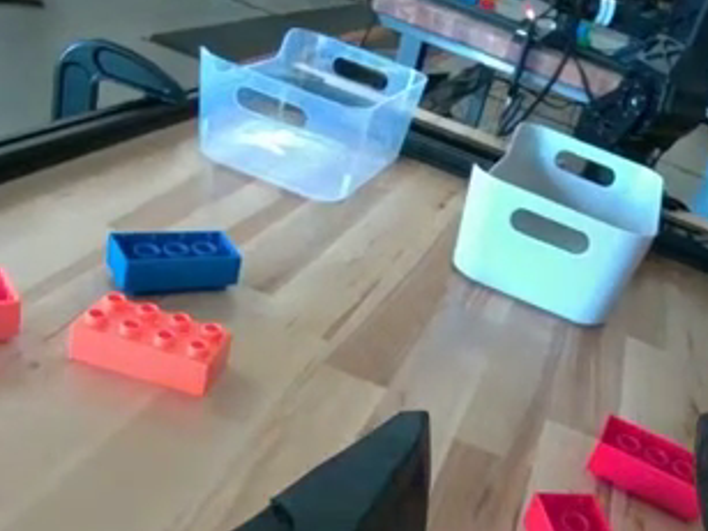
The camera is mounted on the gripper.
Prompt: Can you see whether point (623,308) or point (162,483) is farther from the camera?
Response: point (623,308)

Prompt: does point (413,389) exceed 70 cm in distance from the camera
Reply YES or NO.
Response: NO

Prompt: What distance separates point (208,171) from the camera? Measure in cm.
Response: 60.6 cm

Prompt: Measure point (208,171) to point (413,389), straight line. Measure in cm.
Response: 27.6 cm

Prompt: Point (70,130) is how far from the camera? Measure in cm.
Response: 57.0 cm

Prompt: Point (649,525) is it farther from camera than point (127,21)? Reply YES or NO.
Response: NO

